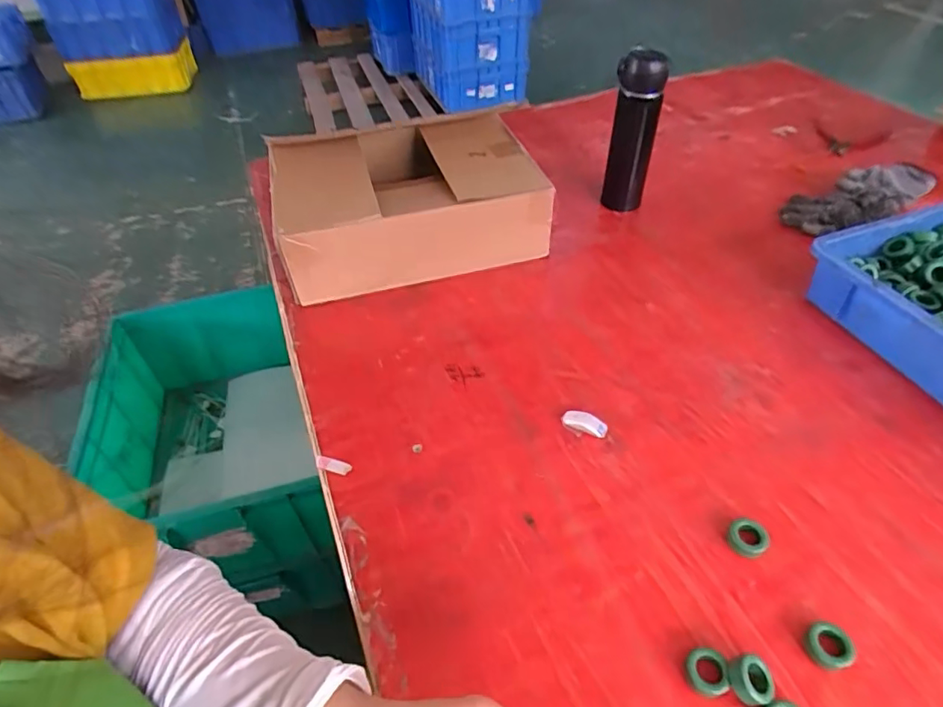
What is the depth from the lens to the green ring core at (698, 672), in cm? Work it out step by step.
Edge pixels: (707, 647), (707, 697)
True size parallel to the image plane ≈ 3.6 cm
Size in pixels = 697 − 647 = 50 px
Focal length ≈ 550 px
Depth = focal length × true size ÷ size in pixels = 550 × 3.6 ÷ 50 = 39.6 cm
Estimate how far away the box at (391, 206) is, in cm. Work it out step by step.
Edge pixels: (272, 224), (554, 187)
True size parallel to the image plane ≈ 40.3 cm
Size in pixels = √((554 − 272)² + (224 − 187)²) = 284 px
Depth = focal length × true size ÷ size in pixels = 550 × 40.3 ÷ 284 = 78.0 cm
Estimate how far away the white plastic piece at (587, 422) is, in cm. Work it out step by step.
Edge pixels: (562, 416), (608, 431)
True size parallel to the image plane ≈ 4.9 cm
Size in pixels = √((608 − 562)² + (431 − 416)²) = 48 px
Depth = focal length × true size ÷ size in pixels = 550 × 4.9 ÷ 48 = 56.1 cm
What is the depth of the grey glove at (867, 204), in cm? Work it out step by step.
Edge pixels: (779, 217), (935, 176)
True size parallel to the image plane ≈ 24.3 cm
Size in pixels = √((935 − 779)² + (217 − 176)²) = 161 px
Depth = focal length × true size ÷ size in pixels = 550 × 24.3 ÷ 161 = 83.0 cm
